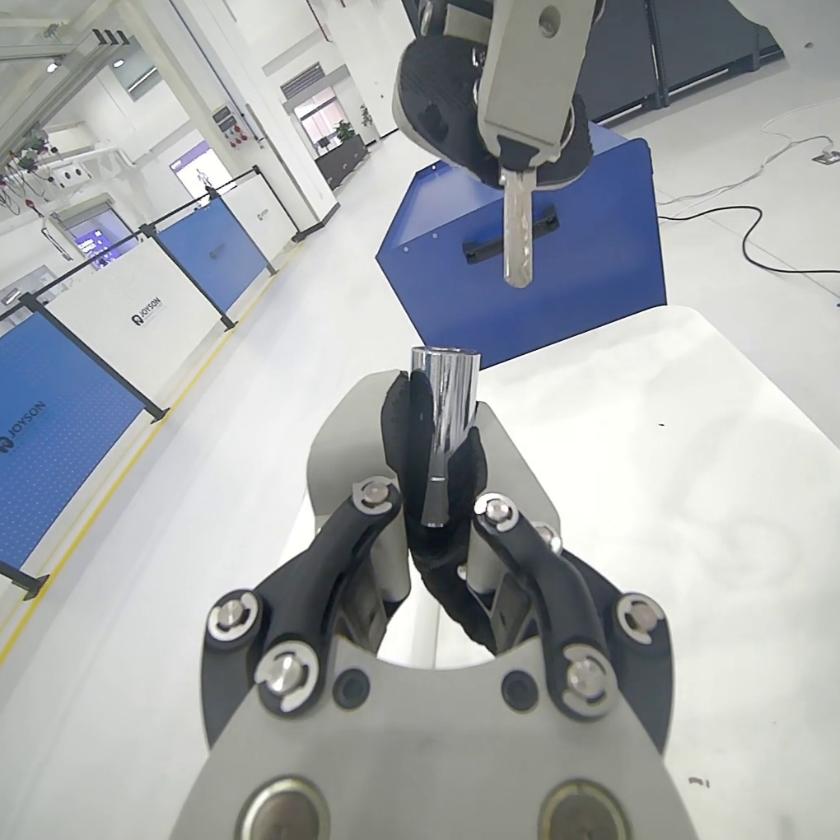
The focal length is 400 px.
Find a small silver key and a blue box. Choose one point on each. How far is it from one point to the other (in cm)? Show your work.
Small silver key: pixel (519, 186), depth ≈ 10.3 cm
Blue box: pixel (596, 270), depth ≈ 60.2 cm
Gap in the image plane ≈ 27.2 cm
Depth gap = 60.2 - 10.3 = 49.9 cm
Distance = √(gap in the image plane² + depth gap²) = √(27.2² + 49.9²) = 56.8 cm
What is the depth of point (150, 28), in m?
3.930
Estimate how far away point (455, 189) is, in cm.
73.2
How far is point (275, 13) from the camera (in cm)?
527.4
